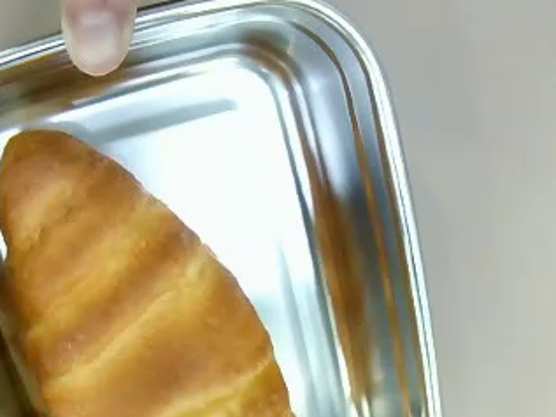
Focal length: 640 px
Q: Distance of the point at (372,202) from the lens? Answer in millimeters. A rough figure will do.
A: 170 mm
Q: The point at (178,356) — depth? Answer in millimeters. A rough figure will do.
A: 160 mm
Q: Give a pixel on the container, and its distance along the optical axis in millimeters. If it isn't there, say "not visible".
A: (381,209), 167 mm
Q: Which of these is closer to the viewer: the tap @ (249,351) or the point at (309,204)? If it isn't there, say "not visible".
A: not visible
